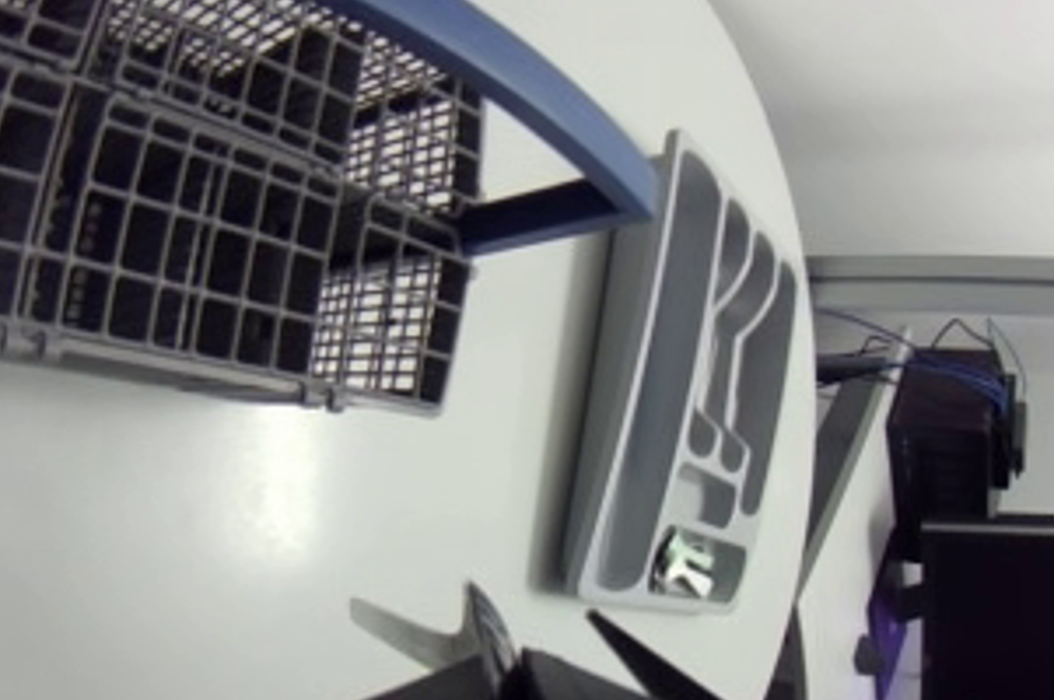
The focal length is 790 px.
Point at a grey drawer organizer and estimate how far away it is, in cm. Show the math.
Pixel: (698, 309)
Edges: (651, 607), (720, 178)
Apparent span = √((720 - 651)² + (607 - 178)²) = 435 px
Real span ≈ 35.9 cm
Distance = focal length · real span / apparent span = 790 · 35.9 / 435 = 65.2 cm
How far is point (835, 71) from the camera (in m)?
0.84
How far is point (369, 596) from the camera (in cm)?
43.2
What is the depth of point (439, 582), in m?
0.47
